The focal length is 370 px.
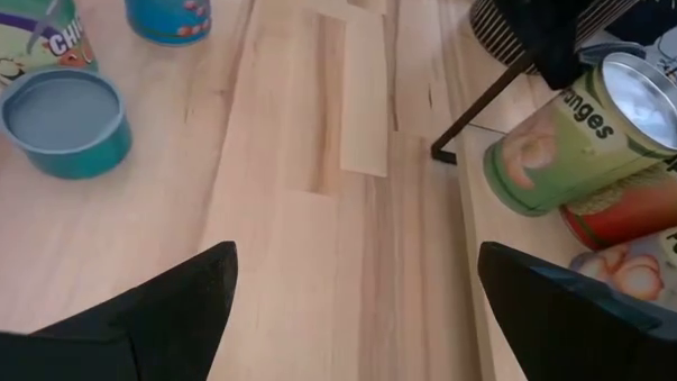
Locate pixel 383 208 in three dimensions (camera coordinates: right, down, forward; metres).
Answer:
(0.036, 0.015, 0.295)

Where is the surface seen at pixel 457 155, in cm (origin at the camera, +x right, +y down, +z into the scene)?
(9.6, -2.8, 29.6)

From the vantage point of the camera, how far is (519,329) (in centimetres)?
8.9

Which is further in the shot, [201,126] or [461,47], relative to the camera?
[461,47]

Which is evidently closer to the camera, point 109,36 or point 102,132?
point 102,132

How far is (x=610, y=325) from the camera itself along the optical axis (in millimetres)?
64

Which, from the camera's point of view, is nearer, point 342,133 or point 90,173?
point 90,173

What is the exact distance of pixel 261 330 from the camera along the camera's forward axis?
0.748ft

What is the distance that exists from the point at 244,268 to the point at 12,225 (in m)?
0.14

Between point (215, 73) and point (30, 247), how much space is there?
0.583 feet

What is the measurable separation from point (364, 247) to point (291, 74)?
0.17 metres

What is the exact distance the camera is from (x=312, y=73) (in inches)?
13.11

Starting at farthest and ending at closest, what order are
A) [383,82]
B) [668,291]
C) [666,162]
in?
[383,82]
[666,162]
[668,291]

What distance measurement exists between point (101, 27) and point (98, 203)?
15.4 centimetres

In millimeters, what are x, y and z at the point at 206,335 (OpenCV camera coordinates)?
(-31, 34, 84)

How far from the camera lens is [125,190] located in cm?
23.8

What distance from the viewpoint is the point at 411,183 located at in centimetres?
31.5

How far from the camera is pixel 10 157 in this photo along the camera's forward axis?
0.22m

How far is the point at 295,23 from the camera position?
354 mm

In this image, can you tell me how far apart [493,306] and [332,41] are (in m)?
0.32

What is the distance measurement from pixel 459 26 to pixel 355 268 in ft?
1.09

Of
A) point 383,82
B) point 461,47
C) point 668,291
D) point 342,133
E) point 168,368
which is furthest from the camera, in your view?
point 461,47

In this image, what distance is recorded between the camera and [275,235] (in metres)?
0.26
